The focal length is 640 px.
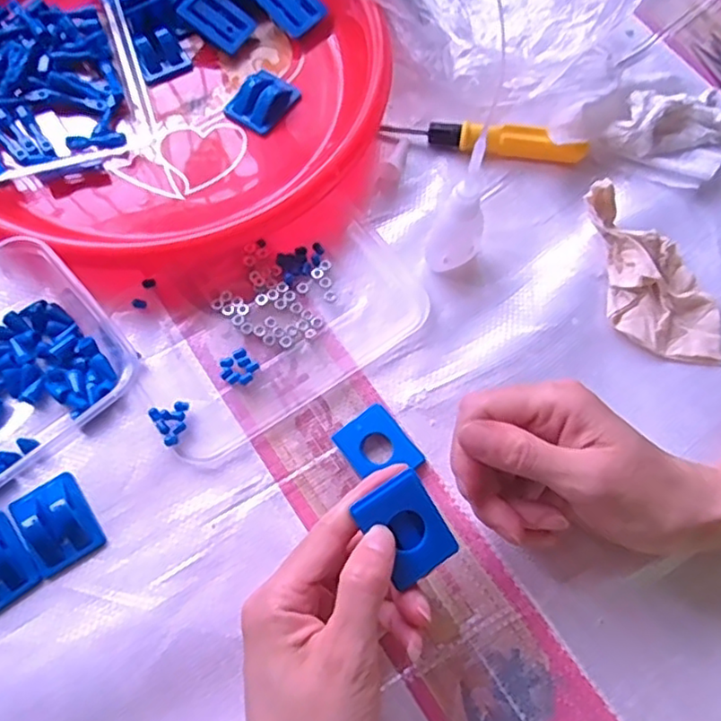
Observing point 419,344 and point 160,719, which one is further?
point 419,344

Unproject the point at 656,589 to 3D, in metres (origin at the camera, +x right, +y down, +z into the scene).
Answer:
(0.154, 0.119, 0.327)

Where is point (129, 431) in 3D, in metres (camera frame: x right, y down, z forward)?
(-0.127, 0.039, 0.349)

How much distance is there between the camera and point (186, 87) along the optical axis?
556 mm

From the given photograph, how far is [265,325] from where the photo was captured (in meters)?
0.367

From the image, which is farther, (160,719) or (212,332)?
(212,332)

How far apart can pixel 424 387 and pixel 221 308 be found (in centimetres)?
12.7

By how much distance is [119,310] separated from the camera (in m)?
0.369

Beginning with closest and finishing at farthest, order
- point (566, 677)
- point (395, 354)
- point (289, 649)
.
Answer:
point (289, 649), point (566, 677), point (395, 354)

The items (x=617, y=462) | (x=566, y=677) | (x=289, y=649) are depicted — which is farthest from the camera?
(x=566, y=677)

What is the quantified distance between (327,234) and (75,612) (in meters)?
0.247

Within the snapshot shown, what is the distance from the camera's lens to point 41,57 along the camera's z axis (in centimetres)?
42.3

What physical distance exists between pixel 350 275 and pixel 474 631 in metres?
0.209

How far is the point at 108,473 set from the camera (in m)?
0.341

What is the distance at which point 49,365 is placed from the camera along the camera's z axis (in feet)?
1.160

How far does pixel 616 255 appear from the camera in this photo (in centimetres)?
38.2

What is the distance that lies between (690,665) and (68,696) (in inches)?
11.82

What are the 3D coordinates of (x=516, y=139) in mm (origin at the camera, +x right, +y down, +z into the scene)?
(100, -141, 413)

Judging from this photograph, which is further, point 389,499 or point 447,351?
point 447,351

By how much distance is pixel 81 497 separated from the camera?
0.332 m

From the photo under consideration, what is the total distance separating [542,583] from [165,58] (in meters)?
0.406

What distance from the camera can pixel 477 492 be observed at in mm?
291

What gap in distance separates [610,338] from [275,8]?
1.046 feet
